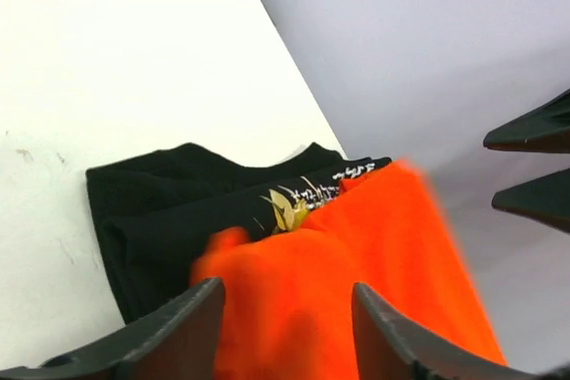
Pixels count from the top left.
<question>What is the distance that the fingertips are from the orange cloth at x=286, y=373?</question>
<answer>approximately 5.6 centimeters</answer>
